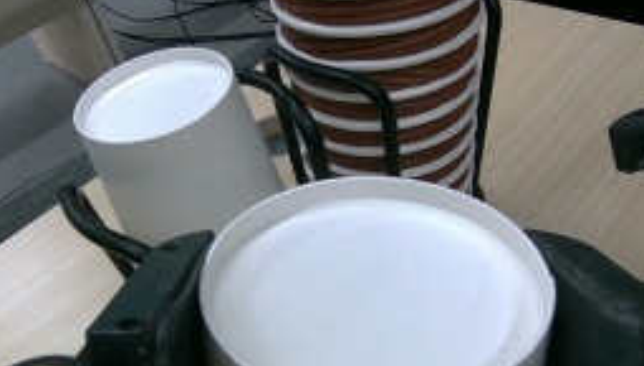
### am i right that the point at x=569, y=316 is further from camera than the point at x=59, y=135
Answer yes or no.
no

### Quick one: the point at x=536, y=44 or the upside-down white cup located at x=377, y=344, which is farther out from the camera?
the point at x=536, y=44

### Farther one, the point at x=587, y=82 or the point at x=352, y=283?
the point at x=587, y=82

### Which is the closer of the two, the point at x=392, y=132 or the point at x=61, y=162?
the point at x=392, y=132

